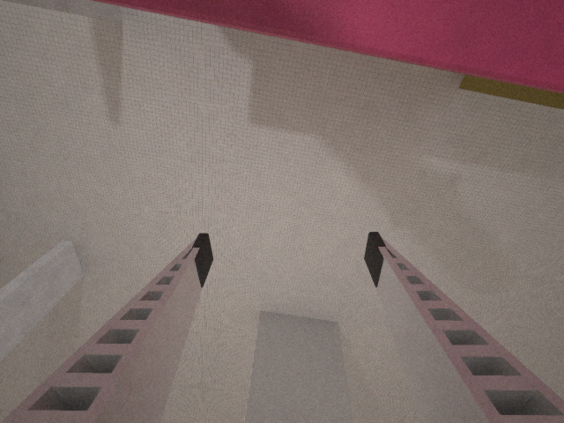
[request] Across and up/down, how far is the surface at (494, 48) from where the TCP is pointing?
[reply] 0.09 m to the right, 0.09 m up
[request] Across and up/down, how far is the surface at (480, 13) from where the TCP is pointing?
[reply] 0.08 m to the right, 0.10 m up
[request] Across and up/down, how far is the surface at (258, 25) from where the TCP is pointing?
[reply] 0.01 m to the left, 0.10 m up
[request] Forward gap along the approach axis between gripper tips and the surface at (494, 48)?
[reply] 0.04 m
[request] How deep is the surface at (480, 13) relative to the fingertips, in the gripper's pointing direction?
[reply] 0.04 m
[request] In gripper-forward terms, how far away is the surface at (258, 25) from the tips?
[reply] 0.04 m
